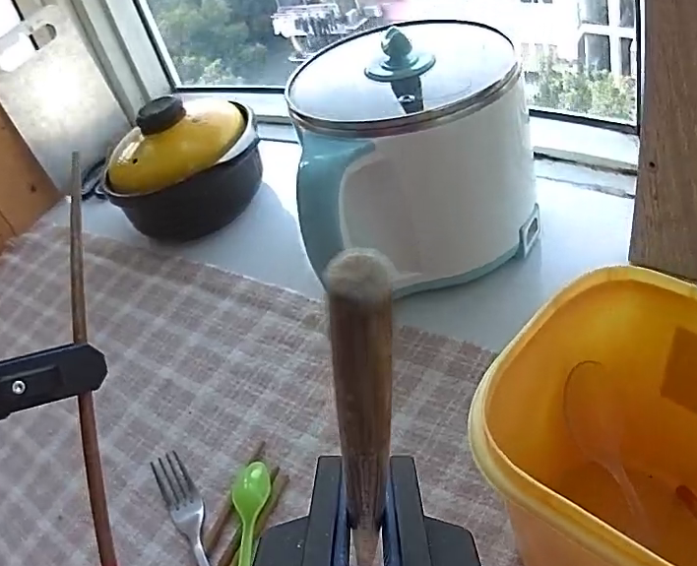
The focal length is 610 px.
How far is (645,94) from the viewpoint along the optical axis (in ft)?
1.129

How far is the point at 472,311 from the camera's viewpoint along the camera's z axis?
0.427m

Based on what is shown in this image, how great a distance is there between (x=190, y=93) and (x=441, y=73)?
0.527m

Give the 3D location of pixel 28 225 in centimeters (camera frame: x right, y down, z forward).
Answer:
(-41.9, -7.9, 71.3)

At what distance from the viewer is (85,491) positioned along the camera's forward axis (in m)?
0.396

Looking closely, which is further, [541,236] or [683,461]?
[541,236]

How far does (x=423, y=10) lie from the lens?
540 mm

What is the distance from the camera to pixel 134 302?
0.535 metres

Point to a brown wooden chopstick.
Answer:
[360, 371]

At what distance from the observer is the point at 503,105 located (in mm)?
366

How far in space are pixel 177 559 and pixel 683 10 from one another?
0.459 meters

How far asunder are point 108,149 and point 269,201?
1.091 feet

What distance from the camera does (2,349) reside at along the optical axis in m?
0.543

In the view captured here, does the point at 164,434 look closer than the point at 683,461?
No

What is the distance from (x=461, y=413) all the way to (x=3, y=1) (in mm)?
765

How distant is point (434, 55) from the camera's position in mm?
406

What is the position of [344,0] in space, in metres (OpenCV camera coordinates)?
(-0.006, -0.292, 0.578)

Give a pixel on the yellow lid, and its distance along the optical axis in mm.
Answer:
[181, 174], 527 mm

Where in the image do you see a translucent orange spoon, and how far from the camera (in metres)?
(604, 432), 0.268 metres

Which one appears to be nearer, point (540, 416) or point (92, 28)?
point (540, 416)
